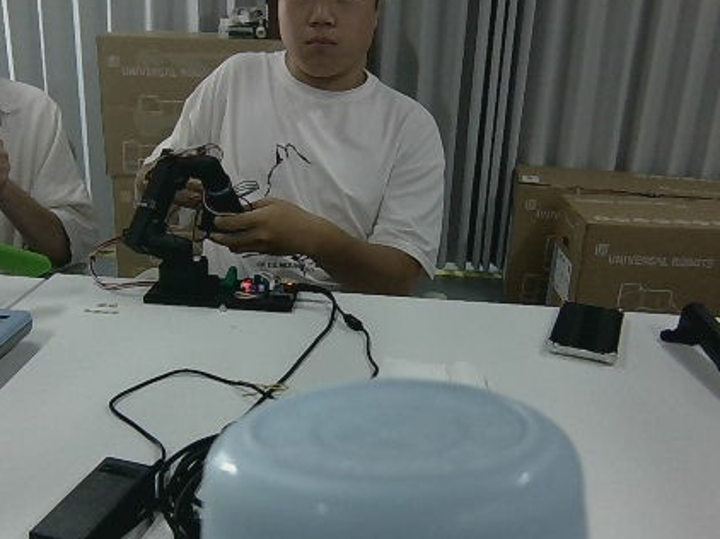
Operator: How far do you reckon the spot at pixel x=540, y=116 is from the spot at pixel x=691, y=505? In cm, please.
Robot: 269.4 cm
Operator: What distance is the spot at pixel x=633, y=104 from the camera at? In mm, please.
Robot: 3171 mm
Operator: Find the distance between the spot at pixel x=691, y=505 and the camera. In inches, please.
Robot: 26.4 in
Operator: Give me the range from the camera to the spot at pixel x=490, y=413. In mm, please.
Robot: 121 mm
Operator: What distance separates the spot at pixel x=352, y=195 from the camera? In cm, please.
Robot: 138.2 cm
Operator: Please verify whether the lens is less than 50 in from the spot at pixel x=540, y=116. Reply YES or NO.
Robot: NO
